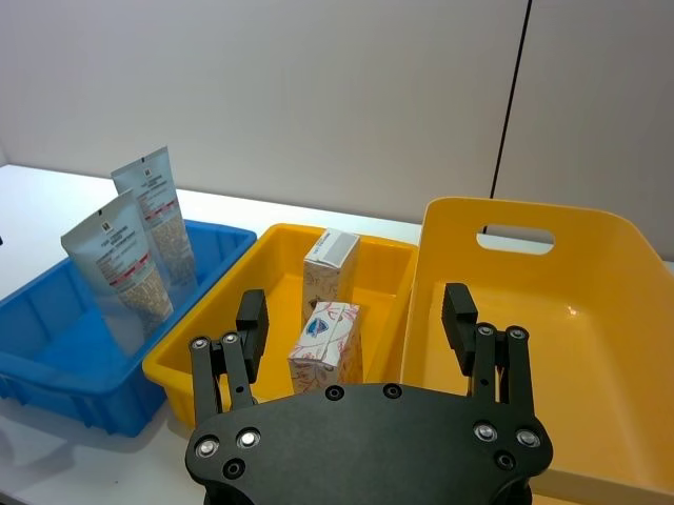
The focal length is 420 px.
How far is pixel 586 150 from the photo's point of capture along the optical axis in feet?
1.614

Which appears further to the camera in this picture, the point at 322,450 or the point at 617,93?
the point at 617,93

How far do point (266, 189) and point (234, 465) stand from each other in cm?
60.6

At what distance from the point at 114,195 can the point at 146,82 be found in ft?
0.695

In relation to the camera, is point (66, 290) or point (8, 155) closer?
point (66, 290)

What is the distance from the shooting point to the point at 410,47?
1.581 feet

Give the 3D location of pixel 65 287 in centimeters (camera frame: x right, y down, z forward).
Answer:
(-29.7, 4.0, 44.6)

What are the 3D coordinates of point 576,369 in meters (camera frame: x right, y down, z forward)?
(0.230, 0.116, 0.397)

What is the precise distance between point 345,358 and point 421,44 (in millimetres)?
376

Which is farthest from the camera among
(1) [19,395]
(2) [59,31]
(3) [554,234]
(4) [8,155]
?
(4) [8,155]

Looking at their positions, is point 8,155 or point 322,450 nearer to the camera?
point 322,450

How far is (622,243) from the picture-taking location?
409 millimetres

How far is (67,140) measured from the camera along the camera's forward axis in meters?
0.757

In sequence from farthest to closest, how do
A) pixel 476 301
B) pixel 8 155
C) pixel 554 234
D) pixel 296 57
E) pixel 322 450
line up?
pixel 8 155 > pixel 296 57 > pixel 476 301 > pixel 554 234 > pixel 322 450

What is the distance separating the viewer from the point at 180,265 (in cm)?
42.9

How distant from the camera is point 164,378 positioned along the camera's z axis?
0.306 meters

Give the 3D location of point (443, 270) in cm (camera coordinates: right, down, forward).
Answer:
(12.5, 2.4, 49.5)

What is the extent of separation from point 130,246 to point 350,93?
342 millimetres

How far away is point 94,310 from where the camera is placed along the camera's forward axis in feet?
1.567

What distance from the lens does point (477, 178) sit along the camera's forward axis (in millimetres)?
565

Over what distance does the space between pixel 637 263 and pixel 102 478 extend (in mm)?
496

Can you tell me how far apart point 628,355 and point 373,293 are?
0.256 m

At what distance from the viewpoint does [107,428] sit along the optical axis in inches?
13.49
